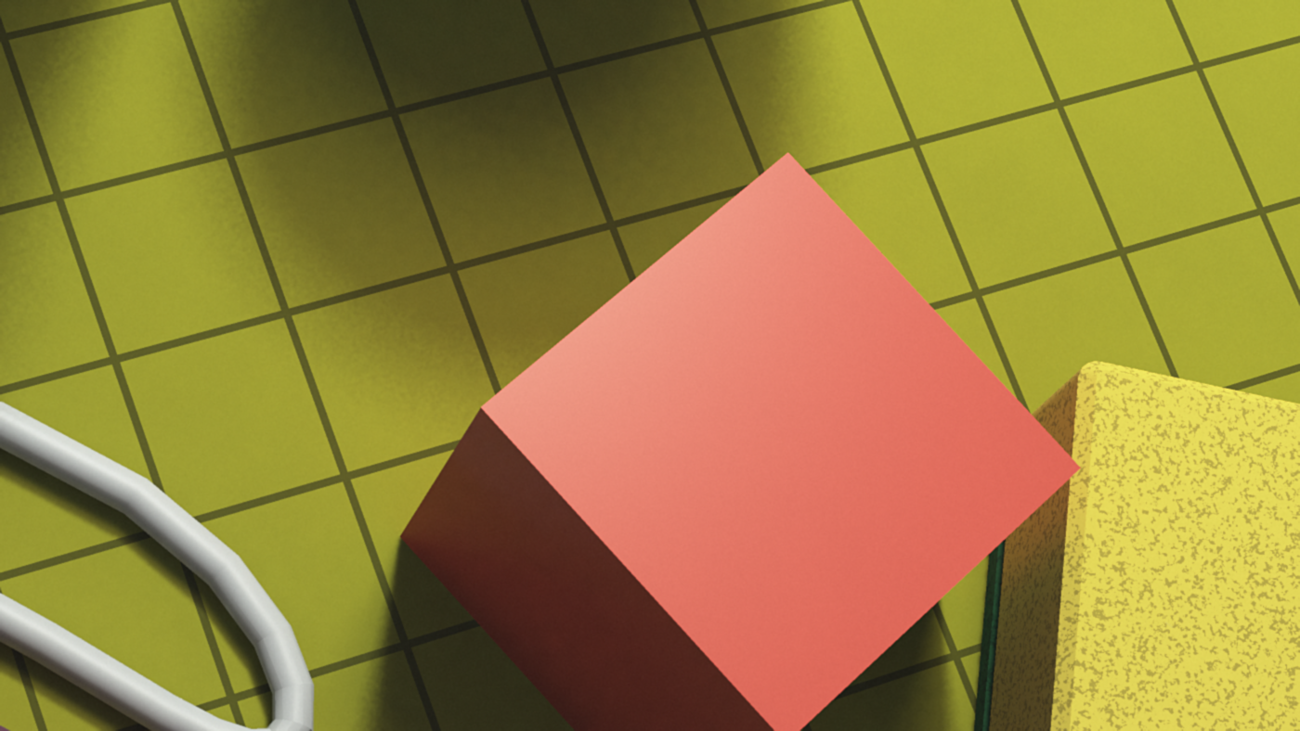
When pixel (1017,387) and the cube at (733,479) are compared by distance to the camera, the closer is the cube at (733,479).
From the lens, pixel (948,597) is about 492 mm away.
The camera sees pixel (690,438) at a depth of 428 mm.
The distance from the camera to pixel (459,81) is 501 mm.
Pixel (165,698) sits 452 mm from the camera.
